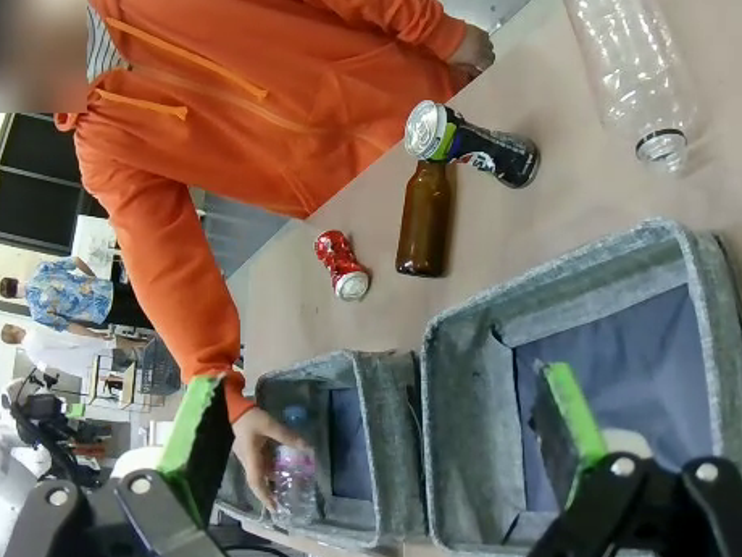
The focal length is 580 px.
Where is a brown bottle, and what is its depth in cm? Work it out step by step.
Location: (421, 255)
Endpoints: (403, 215), (448, 222)
Size in pixels = √((448 - 403)² + (222 - 215)²) = 46 px
True size ≈ 5.3 cm
Depth = focal length × true size / size in pixels = 580 × 5.3 / 46 = 66.8 cm
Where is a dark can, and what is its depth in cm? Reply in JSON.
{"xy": [439, 134], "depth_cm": 51.8}
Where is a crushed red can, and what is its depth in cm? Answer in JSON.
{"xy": [349, 276], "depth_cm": 81.4}
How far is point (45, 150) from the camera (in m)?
5.77
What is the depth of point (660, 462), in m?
0.37
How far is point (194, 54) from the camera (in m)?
0.78
